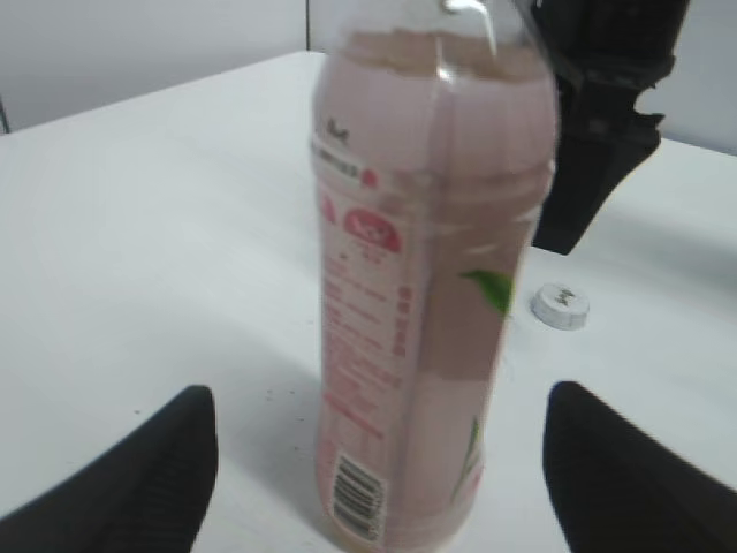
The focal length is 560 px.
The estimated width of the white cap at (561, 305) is 2.9 centimetres.
